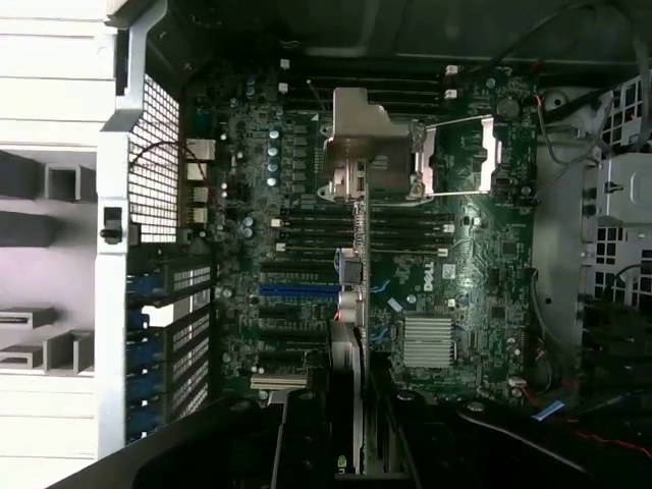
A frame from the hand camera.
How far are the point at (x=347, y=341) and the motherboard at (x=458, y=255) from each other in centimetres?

24.1 cm or so.

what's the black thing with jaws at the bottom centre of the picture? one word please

gripper

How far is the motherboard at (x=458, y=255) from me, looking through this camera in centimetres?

Somewhere near 35.7 cm.

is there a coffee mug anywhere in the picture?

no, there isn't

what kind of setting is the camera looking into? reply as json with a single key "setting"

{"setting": "inside of an open computer case"}

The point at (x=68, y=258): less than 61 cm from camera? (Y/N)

Y

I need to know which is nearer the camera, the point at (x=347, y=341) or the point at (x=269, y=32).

It's the point at (x=347, y=341).

